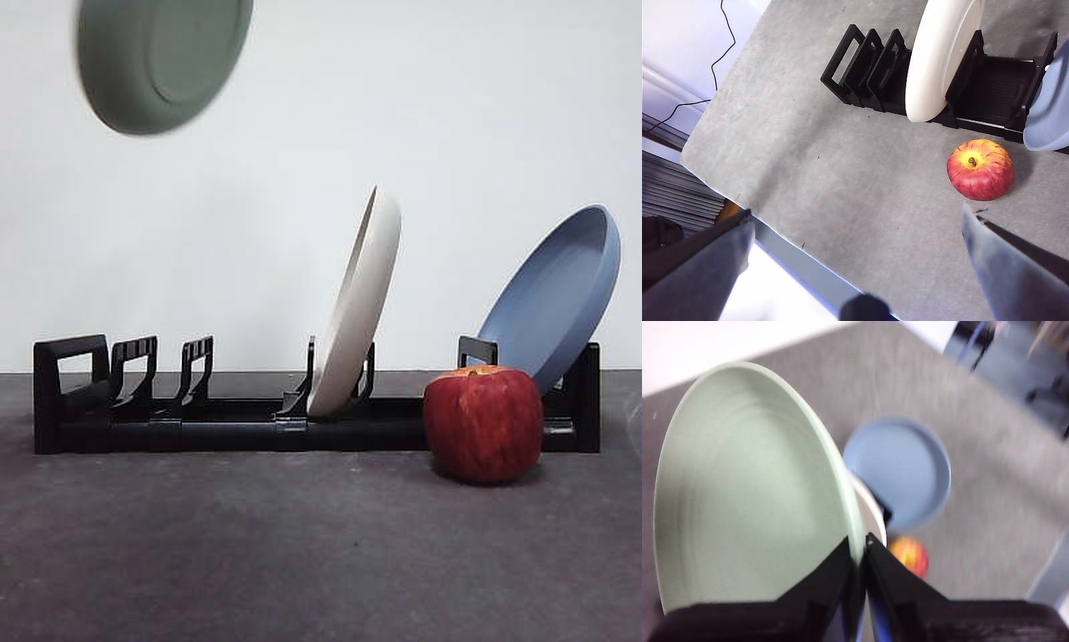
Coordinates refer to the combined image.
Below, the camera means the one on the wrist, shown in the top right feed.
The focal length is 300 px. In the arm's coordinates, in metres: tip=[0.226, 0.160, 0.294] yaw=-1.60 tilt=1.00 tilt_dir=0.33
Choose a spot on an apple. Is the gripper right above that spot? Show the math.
Apple: pixel (980, 169)
Going straight down, the gripper lands at: (974, 293)
Error right in the picture ≈ 0.040 m
Error up in the picture ≈ 0.117 m
Picture right, in the arm's axes = (cos(yaw), sin(yaw)) = (cos(-1.60), sin(-1.60)) = (-0.029, -1.000)
Picture up, in the arm's axes = (-sin(yaw), cos(yaw)) = (1.000, -0.029)
Move = error right · picture right + error up · picture up = 0.040 · (-0.029, -1.000) + 0.117 · (1.000, -0.029) = (0.116, -0.043) m
Goal = tip + move = (0.226, 0.160) + (0.116, -0.043) = (0.342, 0.117) m
Length of the move = √(0.116² + (-0.043)²) = 0.124 m
Lined up (within 0.02 m)? 0.124 ≥ 0.02, so no
